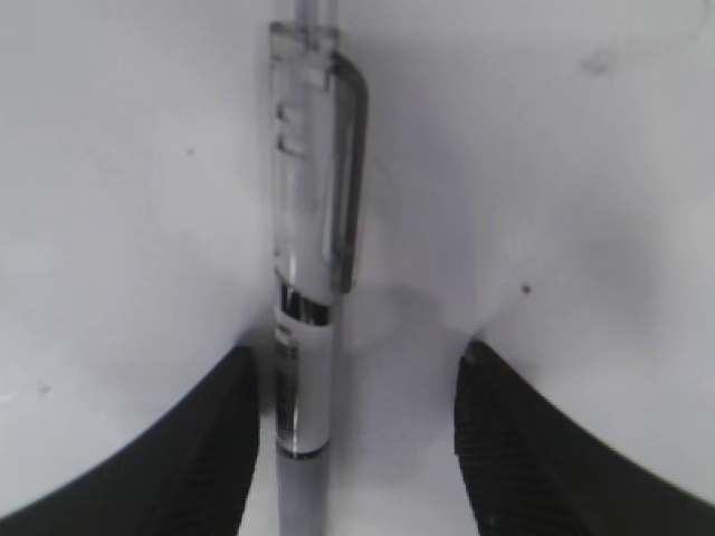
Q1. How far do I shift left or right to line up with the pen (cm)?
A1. left by 0.9 cm

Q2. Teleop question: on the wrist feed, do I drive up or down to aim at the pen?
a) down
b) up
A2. b

